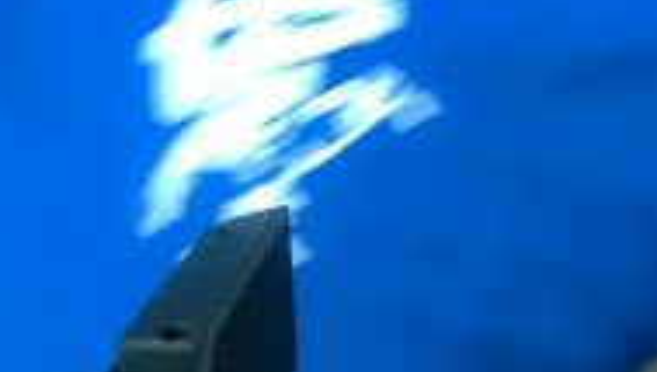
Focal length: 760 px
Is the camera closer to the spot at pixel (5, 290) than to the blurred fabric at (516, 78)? no
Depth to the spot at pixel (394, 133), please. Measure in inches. 6.5
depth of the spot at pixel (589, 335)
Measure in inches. 5.3
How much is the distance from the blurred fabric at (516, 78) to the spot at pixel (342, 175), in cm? 4.3
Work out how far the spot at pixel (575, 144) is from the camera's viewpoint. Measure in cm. 14.8
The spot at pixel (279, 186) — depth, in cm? 17.2
